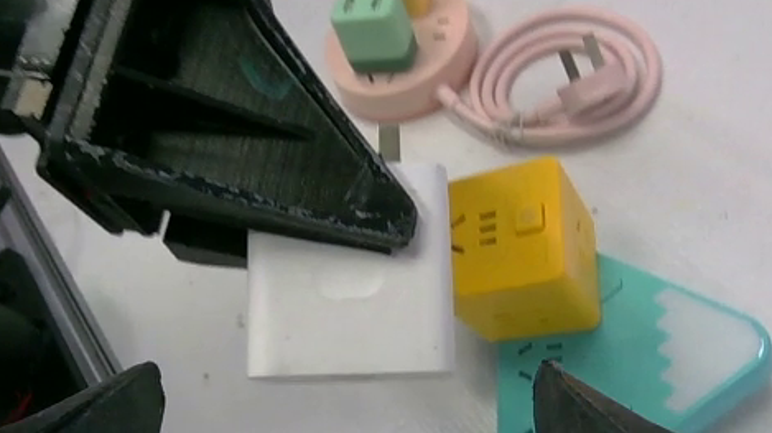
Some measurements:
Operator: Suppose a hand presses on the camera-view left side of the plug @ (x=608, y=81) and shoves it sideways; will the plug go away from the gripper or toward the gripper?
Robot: away from the gripper
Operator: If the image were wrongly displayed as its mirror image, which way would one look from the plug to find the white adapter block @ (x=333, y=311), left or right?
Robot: right
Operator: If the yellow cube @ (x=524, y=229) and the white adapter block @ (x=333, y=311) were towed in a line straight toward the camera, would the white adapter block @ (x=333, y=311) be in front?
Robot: yes
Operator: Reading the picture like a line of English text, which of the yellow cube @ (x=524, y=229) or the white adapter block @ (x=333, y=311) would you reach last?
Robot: the yellow cube
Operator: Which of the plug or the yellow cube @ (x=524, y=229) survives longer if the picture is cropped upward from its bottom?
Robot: the plug
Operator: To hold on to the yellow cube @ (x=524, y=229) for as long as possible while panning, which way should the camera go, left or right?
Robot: right
